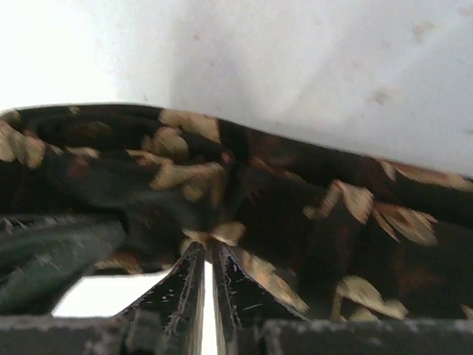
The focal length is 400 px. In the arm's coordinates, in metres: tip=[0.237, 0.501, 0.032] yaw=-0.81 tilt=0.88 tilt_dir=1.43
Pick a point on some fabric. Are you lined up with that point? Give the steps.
Fabric: pixel (357, 229)
Spot straight below the gripper: (206, 249)
Offset right in the picture ~ 0.051 m
Offset up in the picture ~ 0.013 m
Picture right, in the arm's axes = (cos(yaw), sin(yaw)) = (cos(-0.81), sin(-0.81)) = (0.689, -0.724)
Picture up, in the arm's axes = (-sin(yaw), cos(yaw)) = (0.724, 0.689)
Move = offset right * picture right + offset up * picture up = 0.051 * (0.689, -0.724) + 0.013 * (0.724, 0.689) = (0.045, -0.028) m
Target = tip + move = (0.237, 0.501) + (0.045, -0.028) = (0.282, 0.473) m
Distance to move = sqrt(0.045**2 + (-0.028)**2) = 0.053 m
Lined up (within 0.02 m)? 0.053 >= 0.02, so no
